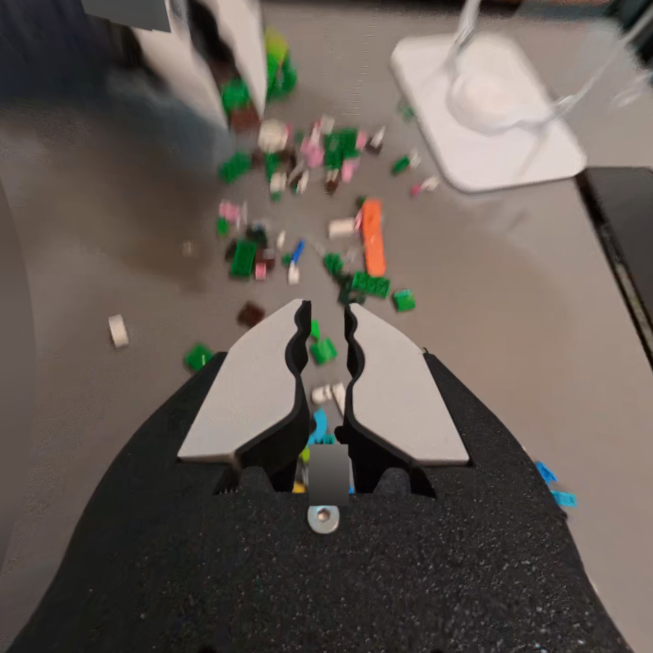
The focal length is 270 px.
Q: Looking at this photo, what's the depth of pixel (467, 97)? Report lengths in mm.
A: Around 306 millimeters.
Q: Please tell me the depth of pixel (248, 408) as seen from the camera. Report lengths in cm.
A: Roughly 7.3 centimeters.
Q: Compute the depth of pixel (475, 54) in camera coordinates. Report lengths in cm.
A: The depth is 34.2 centimeters.
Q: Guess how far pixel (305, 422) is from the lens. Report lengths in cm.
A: Maybe 7.6 centimeters.
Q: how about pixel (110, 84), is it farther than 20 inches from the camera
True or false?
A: False.
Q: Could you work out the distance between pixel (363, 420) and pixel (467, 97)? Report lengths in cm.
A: Roughly 39.5 centimeters.
